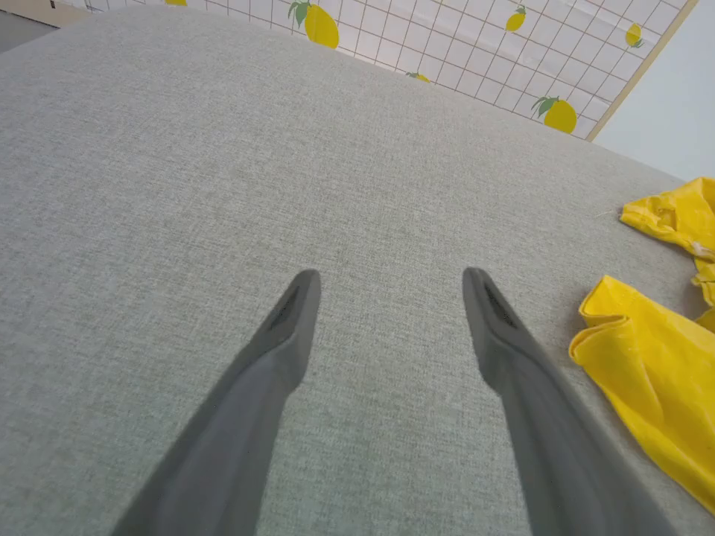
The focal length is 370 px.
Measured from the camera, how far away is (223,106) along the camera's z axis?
235 millimetres

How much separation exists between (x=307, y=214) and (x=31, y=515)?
14.9 cm

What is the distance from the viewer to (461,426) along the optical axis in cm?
14.2

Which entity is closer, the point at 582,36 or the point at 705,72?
the point at 582,36

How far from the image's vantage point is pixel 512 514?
0.417ft

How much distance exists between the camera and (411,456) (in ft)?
0.43

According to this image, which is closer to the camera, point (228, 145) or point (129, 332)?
point (129, 332)

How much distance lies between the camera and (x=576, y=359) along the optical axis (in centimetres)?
15.9

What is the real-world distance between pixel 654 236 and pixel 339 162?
23.2 centimetres

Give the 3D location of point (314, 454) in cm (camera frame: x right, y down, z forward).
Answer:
(-1.5, 6.4, 12.8)

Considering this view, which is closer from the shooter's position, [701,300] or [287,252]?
[287,252]

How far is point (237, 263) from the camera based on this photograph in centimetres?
16.5

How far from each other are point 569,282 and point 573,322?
28mm

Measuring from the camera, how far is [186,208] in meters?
0.18

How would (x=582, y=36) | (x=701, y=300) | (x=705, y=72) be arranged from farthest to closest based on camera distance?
(x=705, y=72)
(x=582, y=36)
(x=701, y=300)

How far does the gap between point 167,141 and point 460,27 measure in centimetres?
73.8

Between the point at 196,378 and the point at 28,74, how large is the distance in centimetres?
24.3

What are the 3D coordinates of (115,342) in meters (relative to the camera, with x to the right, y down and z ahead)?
(-0.089, 0.027, 0.137)

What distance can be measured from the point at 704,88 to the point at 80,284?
4.163 feet

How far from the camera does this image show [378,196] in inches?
8.25

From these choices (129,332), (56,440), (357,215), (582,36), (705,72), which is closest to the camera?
(56,440)

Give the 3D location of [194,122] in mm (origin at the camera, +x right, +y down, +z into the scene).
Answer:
(-98, -88, 219)

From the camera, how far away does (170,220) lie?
172 millimetres
